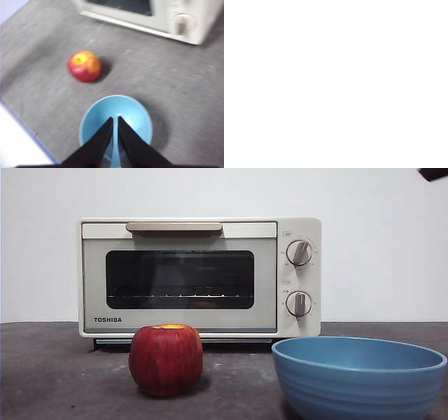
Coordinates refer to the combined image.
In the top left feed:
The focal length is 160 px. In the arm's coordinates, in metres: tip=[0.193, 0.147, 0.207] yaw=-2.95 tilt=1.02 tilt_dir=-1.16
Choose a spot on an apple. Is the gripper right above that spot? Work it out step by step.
Apple: at (84, 66)
Spot straight below the gripper: (149, 160)
Error right in the image ≈ -0.107 m
Error up in the image ≈ 0.177 m
Image right, in the arm's axes = (cos(yaw), sin(yaw)) = (cos(-2.95), sin(-2.95)) = (-0.982, -0.190)
Image up, in the arm's axes = (-sin(yaw), cos(yaw)) = (0.190, -0.982)
Move = error right × image right + error up × image up = -0.107 × (-0.982, -0.190) + 0.177 × (0.190, -0.982) = (0.139, -0.153) m
New position = tip + move = (0.193, 0.147) + (0.139, -0.153) = (0.332, -0.006) m
Distance to move = √(0.139² + (-0.153)²) = 0.207 m
Lined up (within 0.02 m)? 0.207 ≥ 0.02, so no
